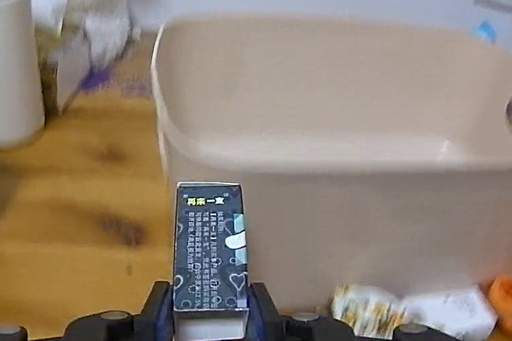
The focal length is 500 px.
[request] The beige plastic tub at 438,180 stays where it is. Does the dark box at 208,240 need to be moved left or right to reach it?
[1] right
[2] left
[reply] [1] right
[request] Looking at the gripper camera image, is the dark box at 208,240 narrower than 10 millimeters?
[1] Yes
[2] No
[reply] [2] No
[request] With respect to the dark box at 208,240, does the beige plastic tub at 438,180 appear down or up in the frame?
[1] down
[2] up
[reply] [2] up
